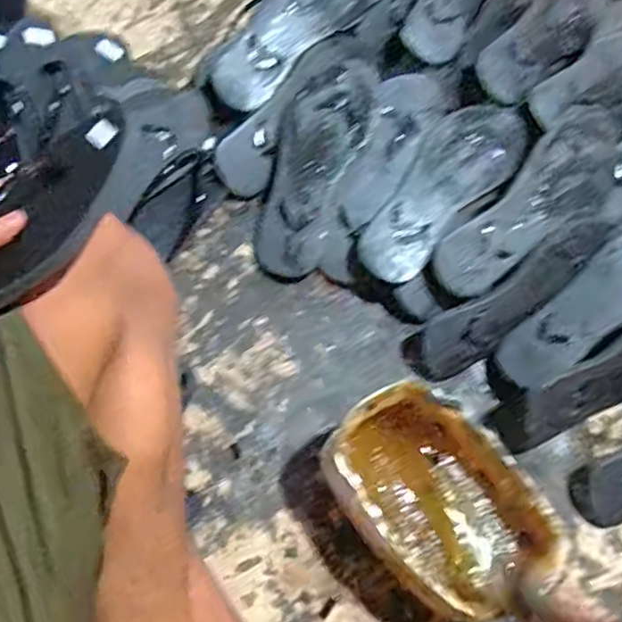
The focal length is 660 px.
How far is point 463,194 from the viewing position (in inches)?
26.59

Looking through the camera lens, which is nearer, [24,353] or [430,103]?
[24,353]

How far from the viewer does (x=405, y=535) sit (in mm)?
582

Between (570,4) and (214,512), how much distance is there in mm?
687

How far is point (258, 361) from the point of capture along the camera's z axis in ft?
2.141

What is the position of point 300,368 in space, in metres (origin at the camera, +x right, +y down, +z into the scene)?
(-0.011, 0.056, 0.655)

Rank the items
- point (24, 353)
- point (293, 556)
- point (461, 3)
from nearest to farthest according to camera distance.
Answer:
point (24, 353), point (293, 556), point (461, 3)

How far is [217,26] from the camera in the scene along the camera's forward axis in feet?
2.565

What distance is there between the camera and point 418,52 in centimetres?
72.1

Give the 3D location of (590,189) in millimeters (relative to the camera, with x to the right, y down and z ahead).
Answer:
(280, -122, 665)

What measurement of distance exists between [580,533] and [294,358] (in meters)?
0.308

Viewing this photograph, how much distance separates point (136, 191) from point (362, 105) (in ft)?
0.817

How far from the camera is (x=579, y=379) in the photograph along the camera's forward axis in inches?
24.11

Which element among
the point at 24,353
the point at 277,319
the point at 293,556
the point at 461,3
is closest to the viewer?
the point at 24,353

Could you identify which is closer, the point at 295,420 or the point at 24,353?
the point at 24,353

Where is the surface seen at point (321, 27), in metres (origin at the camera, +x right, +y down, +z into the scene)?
(0.011, -0.305, 0.705)

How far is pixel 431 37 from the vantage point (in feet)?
2.385

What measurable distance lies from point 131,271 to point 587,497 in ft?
1.500

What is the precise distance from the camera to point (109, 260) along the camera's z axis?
412mm

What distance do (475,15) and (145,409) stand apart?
1.909 ft

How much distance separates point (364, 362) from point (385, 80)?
0.992 ft

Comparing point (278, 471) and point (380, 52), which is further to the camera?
point (380, 52)

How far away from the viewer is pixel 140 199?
0.656 m
